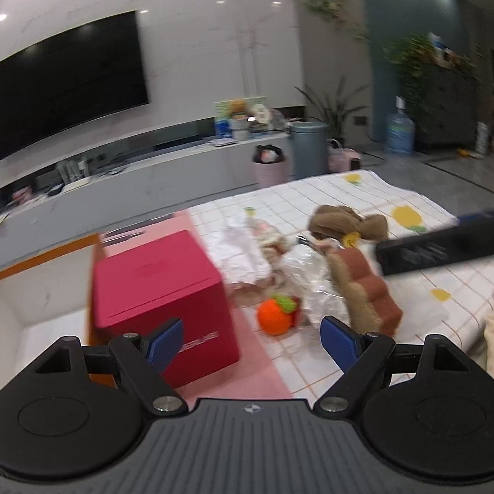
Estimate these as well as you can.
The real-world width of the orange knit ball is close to 0.04 meters.
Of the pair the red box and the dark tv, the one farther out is the dark tv.
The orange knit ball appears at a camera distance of 0.32 meters.
